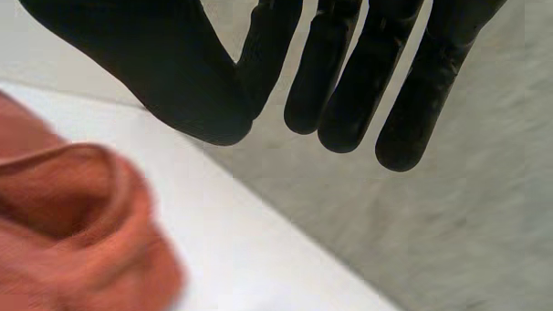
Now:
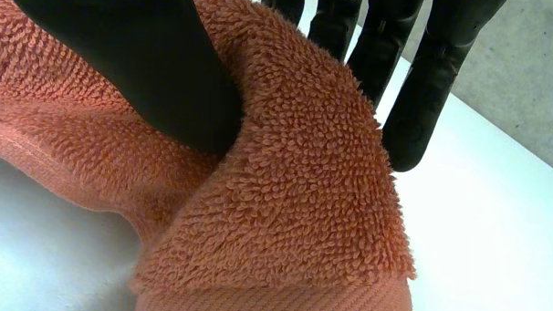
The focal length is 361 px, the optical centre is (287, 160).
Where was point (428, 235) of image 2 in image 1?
out of view
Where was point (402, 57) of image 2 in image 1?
out of view
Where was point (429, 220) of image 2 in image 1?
out of view
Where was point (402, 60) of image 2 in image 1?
out of view
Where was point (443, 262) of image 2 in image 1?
out of view
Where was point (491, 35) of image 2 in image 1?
out of view
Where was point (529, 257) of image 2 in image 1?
out of view
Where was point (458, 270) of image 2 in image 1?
out of view
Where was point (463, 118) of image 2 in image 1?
out of view
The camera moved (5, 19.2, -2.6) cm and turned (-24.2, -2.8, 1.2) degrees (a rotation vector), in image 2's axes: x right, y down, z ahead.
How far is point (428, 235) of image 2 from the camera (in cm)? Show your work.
Match in image 1: out of view, so can't triangulate
Estimated depth ≈ 27.7 cm
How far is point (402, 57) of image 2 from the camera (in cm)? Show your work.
Match in image 1: out of view, so can't triangulate
Estimated depth ≈ 60.2 cm
